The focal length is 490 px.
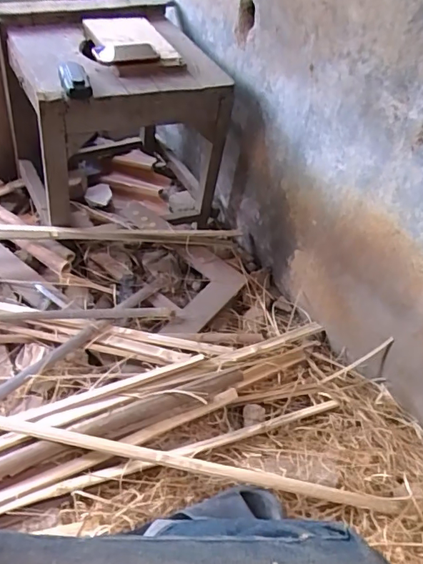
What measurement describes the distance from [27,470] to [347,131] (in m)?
0.834

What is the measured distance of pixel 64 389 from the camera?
946 mm

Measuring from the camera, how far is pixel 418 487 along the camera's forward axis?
2.766ft

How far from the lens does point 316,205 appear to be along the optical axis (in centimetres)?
102.6

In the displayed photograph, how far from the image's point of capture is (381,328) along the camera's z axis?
3.207ft

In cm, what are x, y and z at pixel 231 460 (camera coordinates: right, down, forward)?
(3.5, 32.2, 87.6)

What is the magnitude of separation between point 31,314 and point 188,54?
72.4 centimetres

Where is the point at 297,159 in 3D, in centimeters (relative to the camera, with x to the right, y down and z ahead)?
(18.8, -26.8, 106.2)

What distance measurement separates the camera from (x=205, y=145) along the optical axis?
1.405 meters

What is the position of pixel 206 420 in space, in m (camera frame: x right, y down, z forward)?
(-0.009, 0.269, 0.941)

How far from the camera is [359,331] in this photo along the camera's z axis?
104.2 centimetres

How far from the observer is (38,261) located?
117.4cm

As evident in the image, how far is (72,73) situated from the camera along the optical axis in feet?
3.225

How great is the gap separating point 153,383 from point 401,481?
479 mm

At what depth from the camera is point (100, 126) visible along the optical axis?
3.441ft

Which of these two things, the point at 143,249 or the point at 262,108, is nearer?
the point at 262,108

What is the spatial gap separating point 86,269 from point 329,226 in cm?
58.4

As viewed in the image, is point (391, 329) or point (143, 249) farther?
point (143, 249)

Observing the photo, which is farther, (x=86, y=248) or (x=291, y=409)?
(x=86, y=248)

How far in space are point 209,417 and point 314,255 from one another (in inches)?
16.96

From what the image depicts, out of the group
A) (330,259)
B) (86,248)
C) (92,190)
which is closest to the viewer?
(330,259)

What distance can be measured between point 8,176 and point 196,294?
2.220 ft

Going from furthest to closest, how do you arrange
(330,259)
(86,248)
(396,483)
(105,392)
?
(86,248) > (330,259) > (105,392) > (396,483)
